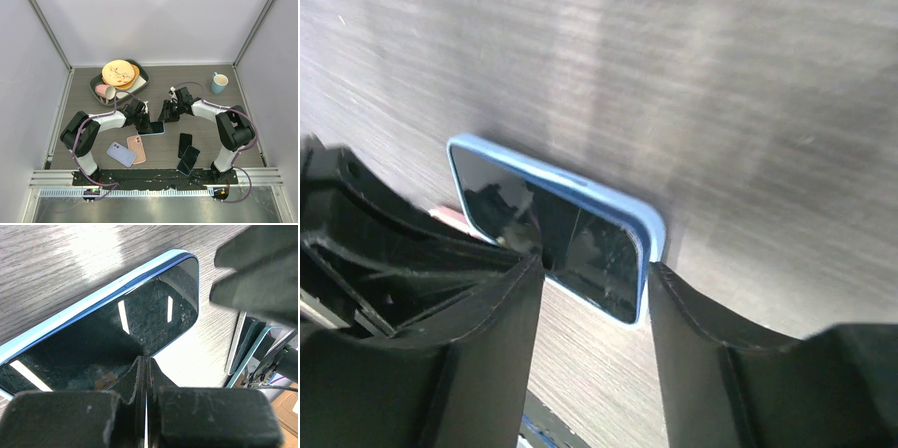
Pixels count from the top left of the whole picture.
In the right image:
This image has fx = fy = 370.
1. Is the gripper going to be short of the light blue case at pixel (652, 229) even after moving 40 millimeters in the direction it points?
Nope.
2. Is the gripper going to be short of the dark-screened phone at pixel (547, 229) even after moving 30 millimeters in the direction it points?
Yep.
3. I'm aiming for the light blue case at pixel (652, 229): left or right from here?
Right.
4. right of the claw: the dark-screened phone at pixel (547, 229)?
Nope.
